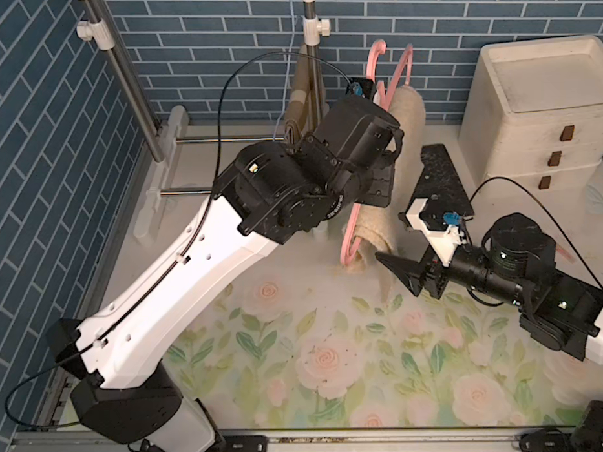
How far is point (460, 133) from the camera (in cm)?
117.3
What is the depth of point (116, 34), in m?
1.052
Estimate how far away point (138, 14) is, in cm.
102.6
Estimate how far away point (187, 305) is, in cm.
40.8
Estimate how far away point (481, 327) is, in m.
0.895
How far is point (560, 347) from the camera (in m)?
0.539
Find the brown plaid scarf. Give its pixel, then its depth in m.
(310, 94), 0.939 m
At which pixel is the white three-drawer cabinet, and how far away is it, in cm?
(540, 116), 90.9 cm
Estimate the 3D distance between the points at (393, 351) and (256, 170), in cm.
58.3
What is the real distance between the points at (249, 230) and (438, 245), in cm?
28.9
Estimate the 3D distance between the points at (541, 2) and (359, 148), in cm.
75.1
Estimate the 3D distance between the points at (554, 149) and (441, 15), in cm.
37.2
